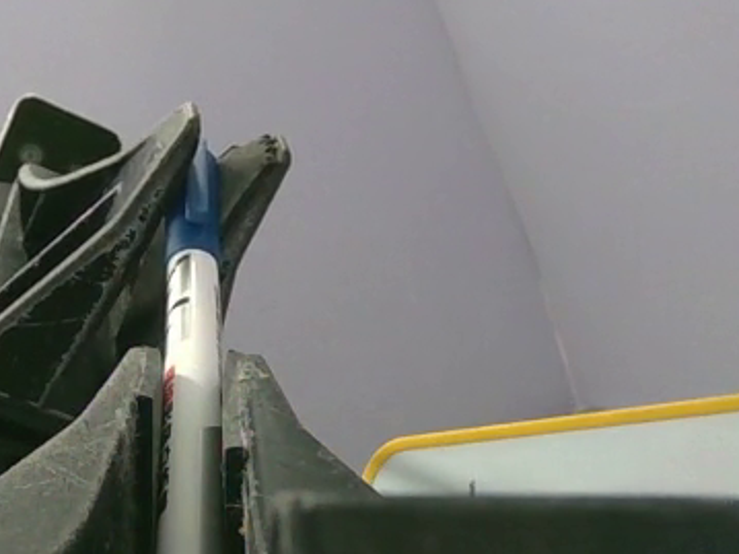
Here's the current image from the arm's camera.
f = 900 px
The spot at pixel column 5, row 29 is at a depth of 30.5 in.
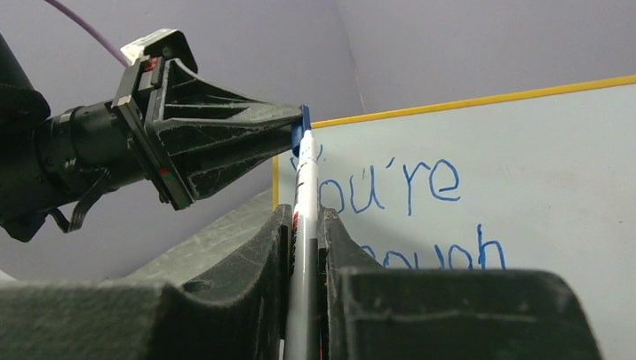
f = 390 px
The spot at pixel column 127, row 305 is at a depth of 1.4 in.
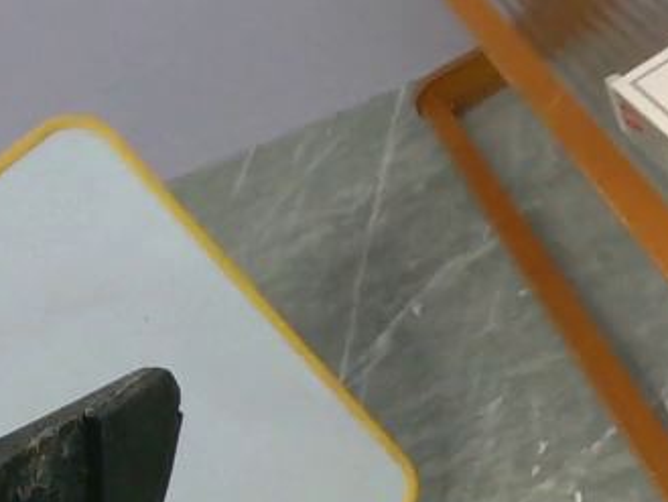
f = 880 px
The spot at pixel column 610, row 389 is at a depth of 18.6 in.
